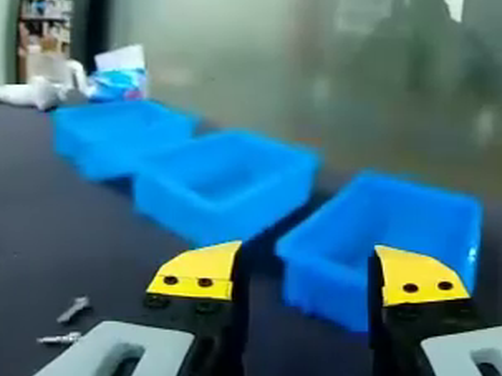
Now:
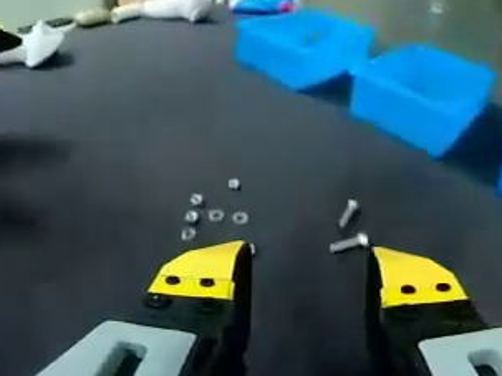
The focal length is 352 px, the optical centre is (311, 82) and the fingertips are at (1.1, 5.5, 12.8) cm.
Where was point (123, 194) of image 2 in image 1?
out of view
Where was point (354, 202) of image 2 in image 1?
[84, 300]
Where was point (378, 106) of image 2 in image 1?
[157, 203]
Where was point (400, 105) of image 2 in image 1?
[170, 199]
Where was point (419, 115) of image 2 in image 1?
[192, 214]
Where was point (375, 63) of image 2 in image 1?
[170, 155]
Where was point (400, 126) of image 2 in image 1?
[176, 223]
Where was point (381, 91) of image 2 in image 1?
[160, 188]
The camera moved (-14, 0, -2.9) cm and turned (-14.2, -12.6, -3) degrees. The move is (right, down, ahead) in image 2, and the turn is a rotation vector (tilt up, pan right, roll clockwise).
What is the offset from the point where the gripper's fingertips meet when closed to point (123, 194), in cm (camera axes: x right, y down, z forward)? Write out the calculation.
In image 1: out of view, so can't triangulate
Depth by eye ≈ 21.4 cm
Right of the camera ≈ -13.2 cm
Down from the camera ≈ 7.9 cm
Offset = (right, down, depth) - fingertips = (-13.2, 7.9, 21.4) - (1.1, 5.5, 12.8) = (-14.3, 2.4, 8.6) cm
If I closed now, would that point be between the fingertips? no
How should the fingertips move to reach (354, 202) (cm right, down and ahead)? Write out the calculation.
In image 1: (84, 300)
Lens distortion: too large to triangulate
Depth by eye ≈ 23.9 cm
Right of the camera ≈ 3.1 cm
Down from the camera ≈ 8.5 cm
Offset = (right, down, depth) - fingertips = (3.1, 8.5, 23.9) - (1.1, 5.5, 12.8) = (2.0, 3.0, 11.1) cm
If I closed now, would that point be between the fingertips? no
